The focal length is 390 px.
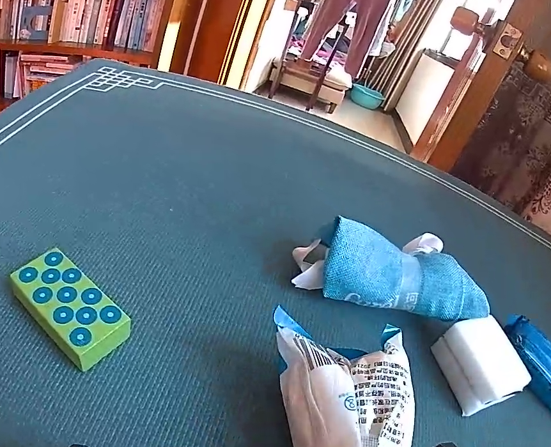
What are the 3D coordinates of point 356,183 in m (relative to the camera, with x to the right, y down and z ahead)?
(0.072, -0.038, 0.350)

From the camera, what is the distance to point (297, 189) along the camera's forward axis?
308mm

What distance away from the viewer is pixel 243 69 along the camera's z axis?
1500 millimetres

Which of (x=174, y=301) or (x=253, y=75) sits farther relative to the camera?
(x=253, y=75)

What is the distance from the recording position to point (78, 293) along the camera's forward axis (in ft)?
0.518

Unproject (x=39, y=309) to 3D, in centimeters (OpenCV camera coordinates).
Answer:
(-10.2, 3.1, 14.6)

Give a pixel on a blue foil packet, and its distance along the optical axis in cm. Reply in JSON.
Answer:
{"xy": [546, 370], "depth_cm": 21.1}

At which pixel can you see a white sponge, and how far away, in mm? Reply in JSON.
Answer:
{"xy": [479, 366], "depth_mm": 184}

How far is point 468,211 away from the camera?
40.1 centimetres

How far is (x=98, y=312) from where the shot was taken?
154 millimetres

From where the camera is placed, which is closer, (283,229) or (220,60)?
(283,229)

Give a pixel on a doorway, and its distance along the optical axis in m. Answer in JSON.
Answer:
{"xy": [364, 13], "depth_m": 2.206}

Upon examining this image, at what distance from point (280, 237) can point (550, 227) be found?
0.612 meters

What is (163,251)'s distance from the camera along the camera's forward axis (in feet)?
0.703

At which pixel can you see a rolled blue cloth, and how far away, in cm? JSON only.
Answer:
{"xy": [396, 274], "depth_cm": 21.0}

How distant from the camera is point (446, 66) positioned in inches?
123.09

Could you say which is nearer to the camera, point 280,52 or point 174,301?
point 174,301

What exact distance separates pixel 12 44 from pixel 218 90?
1200mm

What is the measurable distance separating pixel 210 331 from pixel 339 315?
7.5 cm

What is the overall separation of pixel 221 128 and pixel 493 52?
0.433 metres

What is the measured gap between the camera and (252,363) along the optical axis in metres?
0.175
